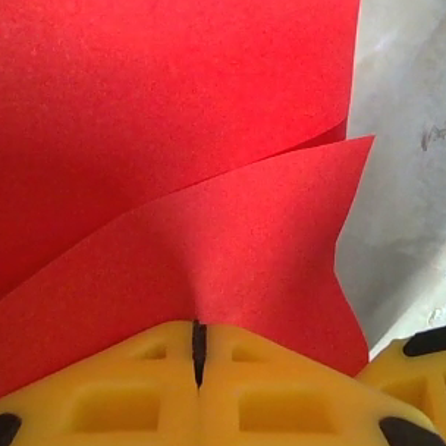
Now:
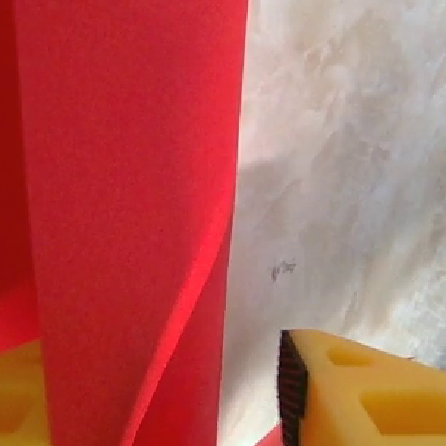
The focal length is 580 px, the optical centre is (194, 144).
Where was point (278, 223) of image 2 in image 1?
[426, 78]
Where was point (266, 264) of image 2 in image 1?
[414, 133]
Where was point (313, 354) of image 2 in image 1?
on the gripper
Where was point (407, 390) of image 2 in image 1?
on the gripper
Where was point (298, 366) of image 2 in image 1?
on the gripper
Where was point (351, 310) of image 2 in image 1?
out of view
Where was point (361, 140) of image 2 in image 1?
out of view
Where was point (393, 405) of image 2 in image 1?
on the gripper
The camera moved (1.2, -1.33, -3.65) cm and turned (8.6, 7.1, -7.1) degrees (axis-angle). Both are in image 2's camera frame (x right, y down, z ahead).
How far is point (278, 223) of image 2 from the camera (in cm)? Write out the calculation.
In image 1: (426, 78)
Lens distortion: small
Without the rotation = (426, 78) rotated by (-8.6, -7.1, 7.1) degrees = (347, 190)
Parallax in x = 347 − 278 = 69 px
Pixels from centre = 347 − 194 = 153 px
Depth = (focal length × move right − pixels from centre × move ahead) / parallax = (580 × 1.2 − 153 × (-3.65)) / 69 = (696 − (-558.45)) / 69 = 1254.45 / 69 = 18.2 cm
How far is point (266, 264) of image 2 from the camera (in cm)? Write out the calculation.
In image 1: (414, 133)
Lens distortion: small
Without the rotation = (414, 133) rotated by (-8.6, -7.1, 7.1) degrees = (332, 241)
Parallax in x = 332 − 266 = 66 px
Pixels from centre = 332 − 194 = 138 px
Depth = (focal length × move right − pixels from centre × move ahead) / parallax = (580 × 1.2 − 138 × (-3.65)) / 66 = (696 − (-503.7)) / 66 = 1199.7 / 66 = 18.2 cm
